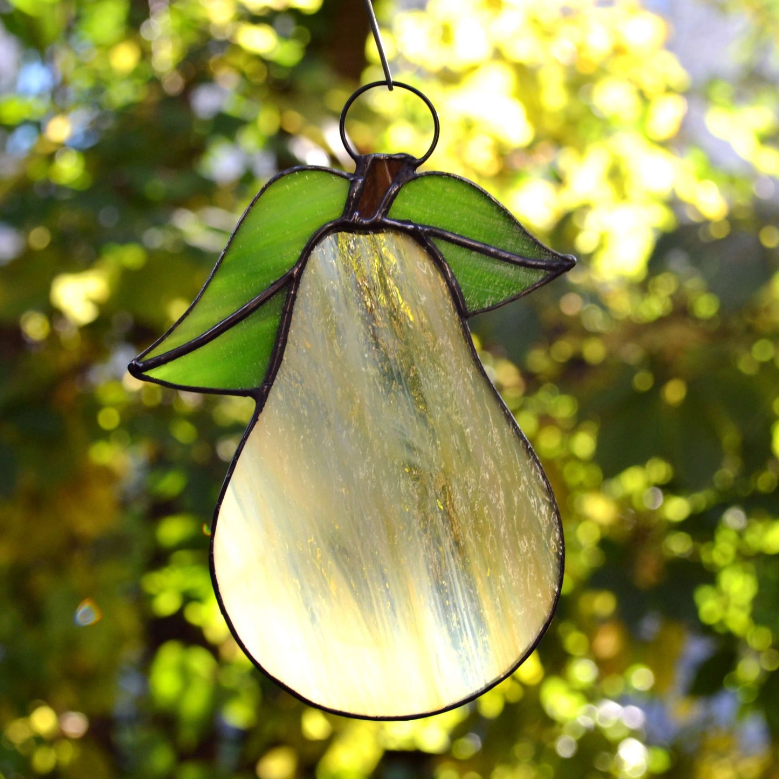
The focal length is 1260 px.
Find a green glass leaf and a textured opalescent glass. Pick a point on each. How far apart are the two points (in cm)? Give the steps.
Green glass leaf: pixel (261, 248), depth ~ 26.1 cm
Textured opalescent glass: pixel (384, 501), depth ~ 26.0 cm
Gap in the image plane ~ 5.8 cm
Depth gap = 26.1 - 26.0 = 0.1 cm
Total distance = sqrt(gap in the image plane**2 + depth gap**2) = sqrt(5.8**2 + 0.1**2) = 5.8 cm
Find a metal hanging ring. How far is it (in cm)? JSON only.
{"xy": [404, 87], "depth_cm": 26.5}
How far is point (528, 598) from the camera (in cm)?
26.4
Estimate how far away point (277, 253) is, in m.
0.262
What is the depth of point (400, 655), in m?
0.258
